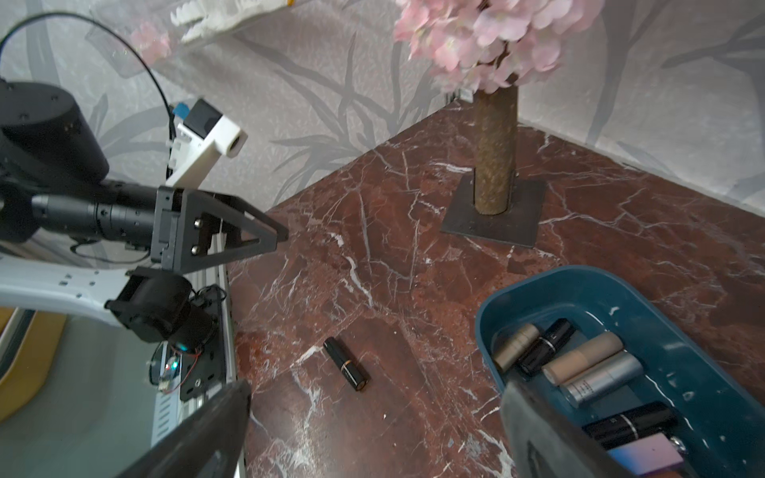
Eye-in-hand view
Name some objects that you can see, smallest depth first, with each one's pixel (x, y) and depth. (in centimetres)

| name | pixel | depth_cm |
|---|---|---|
| black lipstick tube | [615, 430] | 24.6 |
| pink artificial flower tree | [472, 45] | 24.9 |
| beige cosmetic tube | [605, 345] | 28.8 |
| black lipstick tube | [546, 346] | 30.3 |
| beige cosmetic tube | [507, 355] | 30.8 |
| black lipstick tube | [333, 348] | 37.8 |

